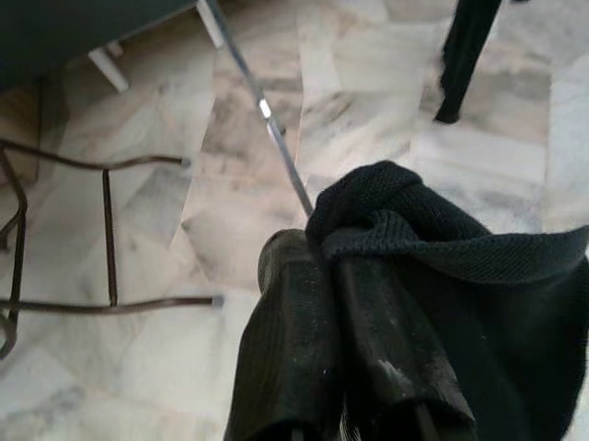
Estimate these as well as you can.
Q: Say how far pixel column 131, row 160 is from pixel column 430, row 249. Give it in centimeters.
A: roughly 110.0 centimeters
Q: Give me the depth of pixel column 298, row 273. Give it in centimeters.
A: 6.7 centimeters.
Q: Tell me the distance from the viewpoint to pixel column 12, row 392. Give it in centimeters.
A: 87.6 centimeters.
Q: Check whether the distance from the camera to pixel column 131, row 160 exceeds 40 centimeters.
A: yes
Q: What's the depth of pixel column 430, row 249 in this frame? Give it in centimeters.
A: About 7.4 centimeters from the camera.
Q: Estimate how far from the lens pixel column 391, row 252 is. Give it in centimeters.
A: The camera is 7.3 centimeters from pixel column 391, row 252.
